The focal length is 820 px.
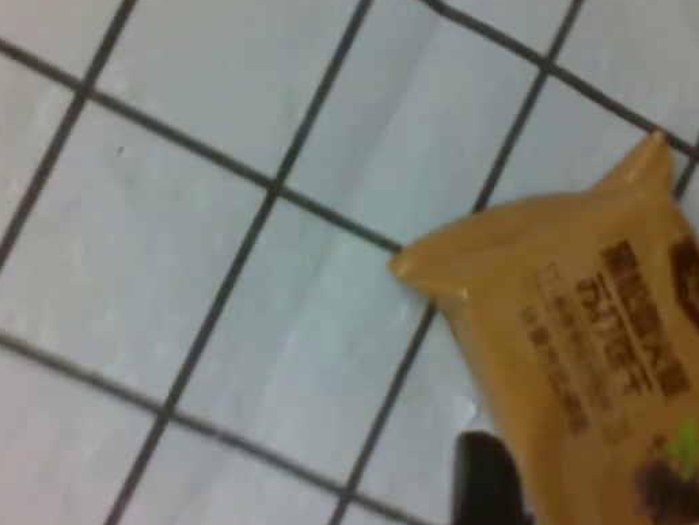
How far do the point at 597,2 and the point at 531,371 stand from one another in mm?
81

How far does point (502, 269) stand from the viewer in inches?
6.47

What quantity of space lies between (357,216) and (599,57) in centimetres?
6.3

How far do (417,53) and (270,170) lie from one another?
1.54 inches

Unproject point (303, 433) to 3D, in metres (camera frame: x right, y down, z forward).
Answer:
(-0.009, 0.035, 0.168)

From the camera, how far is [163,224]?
0.528 ft

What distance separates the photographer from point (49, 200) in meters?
0.157

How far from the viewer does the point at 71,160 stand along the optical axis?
0.517 ft

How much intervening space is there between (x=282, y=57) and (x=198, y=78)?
0.057ft

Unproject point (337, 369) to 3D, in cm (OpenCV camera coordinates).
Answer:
(-0.3, 2.2, 16.9)

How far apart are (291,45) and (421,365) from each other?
71 millimetres

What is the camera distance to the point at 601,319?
0.535 ft

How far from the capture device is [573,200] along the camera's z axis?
17.4 centimetres

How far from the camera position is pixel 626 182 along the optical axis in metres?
0.174

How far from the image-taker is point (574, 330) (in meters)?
0.162

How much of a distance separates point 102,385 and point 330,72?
7.7cm

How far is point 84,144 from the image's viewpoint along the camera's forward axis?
0.158 meters

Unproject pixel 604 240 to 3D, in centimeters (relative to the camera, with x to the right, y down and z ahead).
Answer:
(5.1, -0.4, 16.5)
